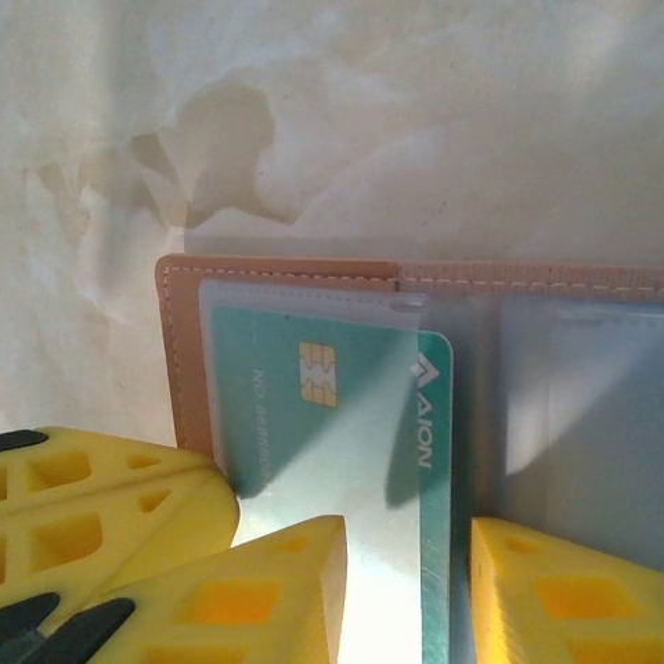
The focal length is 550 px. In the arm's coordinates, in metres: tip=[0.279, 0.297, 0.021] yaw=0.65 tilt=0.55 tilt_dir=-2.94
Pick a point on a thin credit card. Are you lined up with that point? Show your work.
Thin credit card: at (332, 408)
Where the gripper would land: (411, 540)
Gap right in the image ≈ -0.015 m
Gap up in the image ≈ 0.021 m
Image right, in the arm's axes = (cos(yaw), sin(yaw)) = (cos(0.65), sin(0.65)) = (0.796, 0.605)
Image up, in the arm's axes = (-sin(yaw), cos(yaw)) = (-0.605, 0.796)
Move = gap right * image right + gap up * image up = -0.015 * (0.796, 0.605) + 0.021 * (-0.605, 0.796) = (-0.025, 0.008) m
Target = tip + move = (0.279, 0.297) + (-0.025, 0.008) = (0.254, 0.305) m
Length of the move = sqrt((-0.025)^2 + 0.008^2) = 0.026 m
Lined up (within 0.02 m)? 0.026 >= 0.02, so no
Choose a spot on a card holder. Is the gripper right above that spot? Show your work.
Card holder: at (649, 415)
Where the gripper would land: (411, 540)
Gap right in the image ≈ 0.036 m
Gap up in the image ≈ 0.027 m
Image right, in the arm's axes = (cos(yaw), sin(yaw)) = (cos(0.65), sin(0.65)) = (0.796, 0.605)
Image up, in the arm's axes = (-sin(yaw), cos(yaw)) = (-0.605, 0.796)
Move = gap right * image right + gap up * image up = 0.036 * (0.796, 0.605) + 0.027 * (-0.605, 0.796) = (0.012, 0.043) m
Target = tip + move = (0.279, 0.297) + (0.012, 0.043) = (0.291, 0.340) m
Length of the move = sqrt(0.012^2 + 0.043^2) = 0.045 m
Lined up (within 0.02 m)? 0.045 >= 0.02, so no
